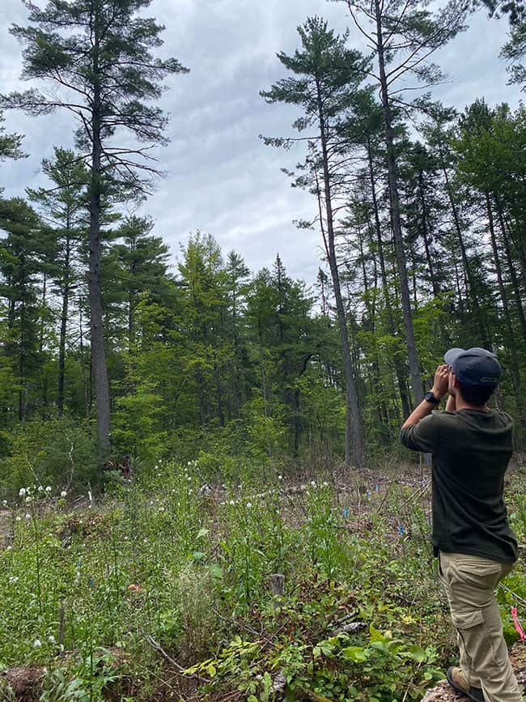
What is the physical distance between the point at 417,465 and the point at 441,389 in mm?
12597

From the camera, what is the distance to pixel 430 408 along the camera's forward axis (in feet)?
7.75

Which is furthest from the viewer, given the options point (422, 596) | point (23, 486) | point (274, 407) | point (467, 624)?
point (274, 407)

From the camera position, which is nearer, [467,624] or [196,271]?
[467,624]

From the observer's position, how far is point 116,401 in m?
15.8

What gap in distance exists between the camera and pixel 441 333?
1928cm

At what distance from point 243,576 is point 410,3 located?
15576mm

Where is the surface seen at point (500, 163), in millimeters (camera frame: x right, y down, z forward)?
(9320, -7367, 16234)

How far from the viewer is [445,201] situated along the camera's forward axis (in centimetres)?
1908

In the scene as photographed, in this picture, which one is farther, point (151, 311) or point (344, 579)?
point (151, 311)

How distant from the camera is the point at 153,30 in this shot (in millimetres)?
12281

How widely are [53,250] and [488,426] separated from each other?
2055 cm

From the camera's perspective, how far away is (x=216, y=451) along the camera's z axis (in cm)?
1576

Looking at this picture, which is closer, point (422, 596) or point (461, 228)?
point (422, 596)

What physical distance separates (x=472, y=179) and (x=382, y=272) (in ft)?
16.9

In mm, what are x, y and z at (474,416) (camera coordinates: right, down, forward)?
(1072, 332, 2096)

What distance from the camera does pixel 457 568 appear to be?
2020 millimetres

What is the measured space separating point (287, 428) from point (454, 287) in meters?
10.7

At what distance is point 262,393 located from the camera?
22.7m

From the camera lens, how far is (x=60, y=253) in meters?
20.1

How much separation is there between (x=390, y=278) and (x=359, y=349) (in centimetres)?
534

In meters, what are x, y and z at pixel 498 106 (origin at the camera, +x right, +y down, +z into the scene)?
(10.97, -11.36, 19.23)

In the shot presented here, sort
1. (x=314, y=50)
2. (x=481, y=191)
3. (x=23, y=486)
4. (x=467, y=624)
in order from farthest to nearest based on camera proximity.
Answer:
(x=481, y=191) → (x=314, y=50) → (x=23, y=486) → (x=467, y=624)
